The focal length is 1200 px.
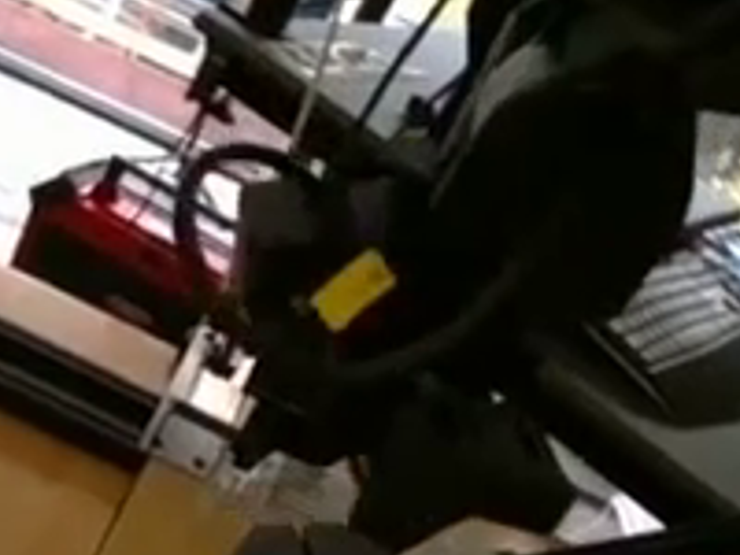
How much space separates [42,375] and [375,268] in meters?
0.458

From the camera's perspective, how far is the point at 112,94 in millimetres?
3473

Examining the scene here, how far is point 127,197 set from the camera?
218.4 centimetres

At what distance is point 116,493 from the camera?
0.739 meters

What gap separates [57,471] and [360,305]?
0.397 meters

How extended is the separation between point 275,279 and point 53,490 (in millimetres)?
363

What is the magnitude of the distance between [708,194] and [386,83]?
48.9 centimetres

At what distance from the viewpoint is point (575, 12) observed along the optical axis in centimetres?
37.2

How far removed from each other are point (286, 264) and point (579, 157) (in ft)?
0.381

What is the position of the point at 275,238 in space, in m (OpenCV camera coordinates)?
(-0.033, -0.013, 0.412)

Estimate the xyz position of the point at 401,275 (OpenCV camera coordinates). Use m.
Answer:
(0.009, 0.000, 0.413)

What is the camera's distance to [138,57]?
343.3 cm

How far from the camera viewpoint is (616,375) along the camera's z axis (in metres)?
1.095

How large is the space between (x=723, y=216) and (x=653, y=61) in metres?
1.192

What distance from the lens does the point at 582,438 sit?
103.6 cm

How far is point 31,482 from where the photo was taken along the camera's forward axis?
0.708 metres

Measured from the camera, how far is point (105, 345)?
2.798 ft

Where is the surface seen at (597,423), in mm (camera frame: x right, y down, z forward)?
(184, 123, 1029)
